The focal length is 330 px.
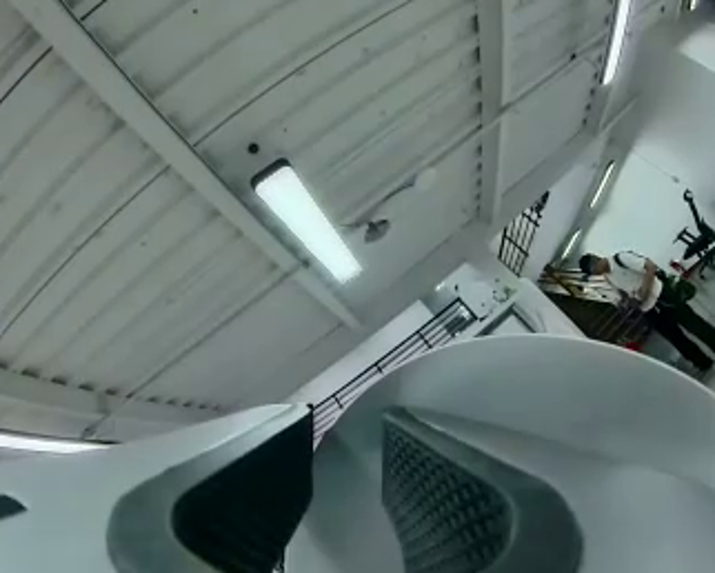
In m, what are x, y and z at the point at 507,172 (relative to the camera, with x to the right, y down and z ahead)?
(1.724, -1.265, 3.525)

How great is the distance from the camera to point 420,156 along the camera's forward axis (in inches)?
99.54

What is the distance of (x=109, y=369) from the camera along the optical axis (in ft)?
7.742

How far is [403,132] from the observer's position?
7.248 ft

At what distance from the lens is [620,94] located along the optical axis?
11.696 ft

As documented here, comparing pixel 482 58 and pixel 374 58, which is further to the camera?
pixel 482 58

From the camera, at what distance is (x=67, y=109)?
1003 millimetres

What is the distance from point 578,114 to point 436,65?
2942 millimetres

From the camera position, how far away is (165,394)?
3.068 metres

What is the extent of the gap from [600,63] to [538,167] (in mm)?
1503

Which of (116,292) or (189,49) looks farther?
(116,292)

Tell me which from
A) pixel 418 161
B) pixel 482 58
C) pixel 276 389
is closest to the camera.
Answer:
pixel 482 58

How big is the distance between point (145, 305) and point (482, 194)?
10.963 ft

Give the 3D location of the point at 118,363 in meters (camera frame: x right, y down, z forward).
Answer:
(-1.888, 0.663, 2.363)

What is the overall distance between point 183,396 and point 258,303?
150.1 centimetres

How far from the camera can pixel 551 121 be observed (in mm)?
3285

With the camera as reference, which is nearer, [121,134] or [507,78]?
[121,134]

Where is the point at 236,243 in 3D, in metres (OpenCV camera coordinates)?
(-0.805, -0.276, 2.148)

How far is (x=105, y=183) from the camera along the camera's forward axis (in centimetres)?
134.2

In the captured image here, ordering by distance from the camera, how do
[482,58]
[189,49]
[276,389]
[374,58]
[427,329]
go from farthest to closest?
[427,329], [276,389], [482,58], [374,58], [189,49]

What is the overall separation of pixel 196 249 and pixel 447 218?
8.459 ft

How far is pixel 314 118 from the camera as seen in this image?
174.0 centimetres

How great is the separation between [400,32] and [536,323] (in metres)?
2.757
